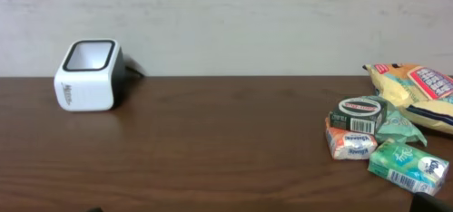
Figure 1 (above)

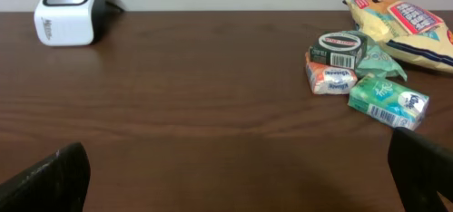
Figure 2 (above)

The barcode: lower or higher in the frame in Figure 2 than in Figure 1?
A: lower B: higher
B: higher
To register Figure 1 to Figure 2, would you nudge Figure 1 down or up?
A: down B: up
B: up
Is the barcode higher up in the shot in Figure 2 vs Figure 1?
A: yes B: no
A: yes
